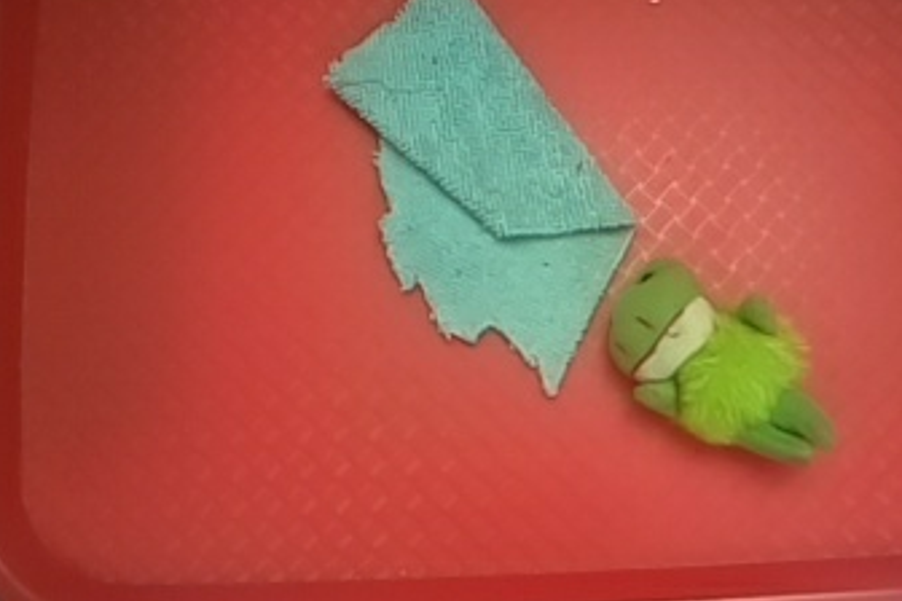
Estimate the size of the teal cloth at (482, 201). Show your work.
Real span ≈ 12.3 cm
Edges: (365, 43), (581, 334)
Span in pixels = sqrt((581 - 365)^2 + (334 - 43)^2) = 362 px
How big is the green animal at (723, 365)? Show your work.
Real span ≈ 6.7 cm
Edges: (612, 318), (817, 405)
Span in pixels = sqrt((817 - 612)^2 + (405 - 318)^2) = 223 px
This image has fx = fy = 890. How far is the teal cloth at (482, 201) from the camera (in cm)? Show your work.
Distance = focal length * real span / span in pixels = 890 * 12.3 / 362 = 30.2 cm
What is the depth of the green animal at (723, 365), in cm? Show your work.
Distance = focal length * real span / span in pixels = 890 * 6.7 / 223 = 26.7 cm
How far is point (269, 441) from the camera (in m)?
0.289
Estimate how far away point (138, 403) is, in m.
0.291
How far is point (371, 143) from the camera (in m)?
0.298
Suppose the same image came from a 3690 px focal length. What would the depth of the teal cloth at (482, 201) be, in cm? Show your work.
Distance = focal length * real span / span in pixels = 3690 * 12.3 / 362 = 125.4 cm
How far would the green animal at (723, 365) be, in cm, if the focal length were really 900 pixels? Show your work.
Distance = focal length * real span / span in pixels = 900 * 6.7 / 223 = 27.0 cm
